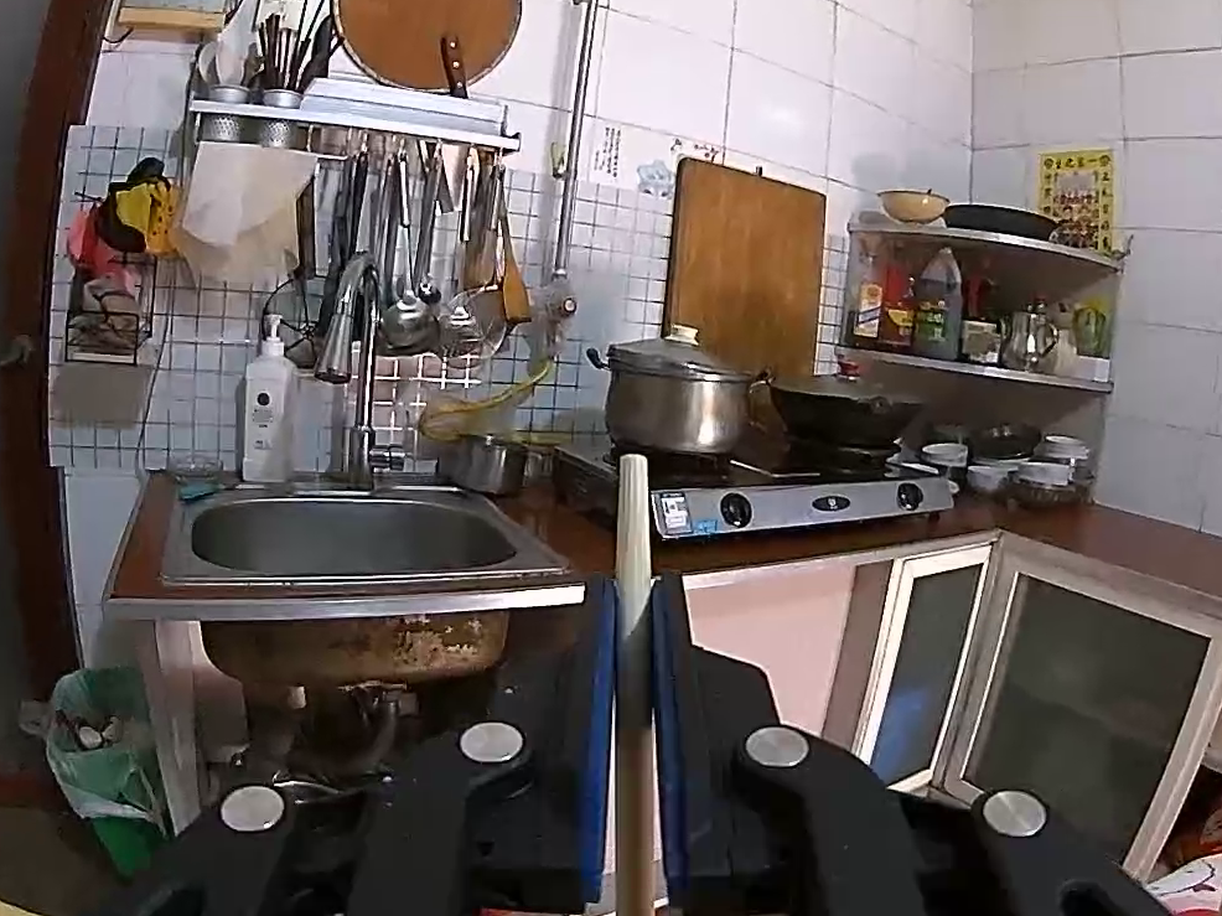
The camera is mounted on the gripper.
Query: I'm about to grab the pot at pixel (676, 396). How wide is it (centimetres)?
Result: 23.2 cm
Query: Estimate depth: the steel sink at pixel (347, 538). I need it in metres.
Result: 1.007 m
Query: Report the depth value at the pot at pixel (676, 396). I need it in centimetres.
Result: 121.6 cm
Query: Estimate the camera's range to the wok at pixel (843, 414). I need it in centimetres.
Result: 139.5 cm
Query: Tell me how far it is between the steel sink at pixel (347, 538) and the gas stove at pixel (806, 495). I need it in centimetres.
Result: 71.9 cm
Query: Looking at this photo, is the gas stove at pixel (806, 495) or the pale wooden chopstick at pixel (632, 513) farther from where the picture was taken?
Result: The gas stove
